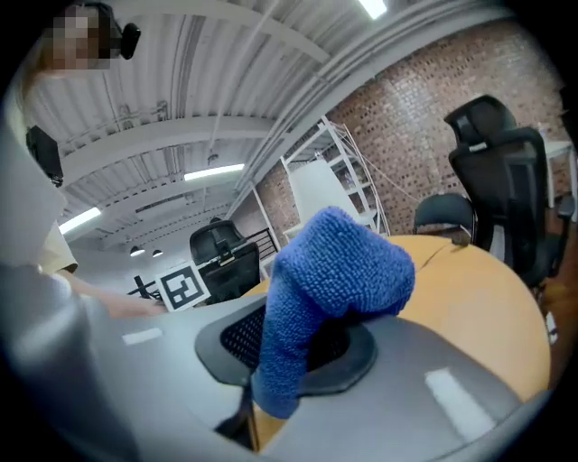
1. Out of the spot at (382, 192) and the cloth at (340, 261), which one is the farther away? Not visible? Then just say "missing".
spot at (382, 192)
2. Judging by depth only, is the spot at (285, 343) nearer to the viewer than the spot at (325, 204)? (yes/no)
yes
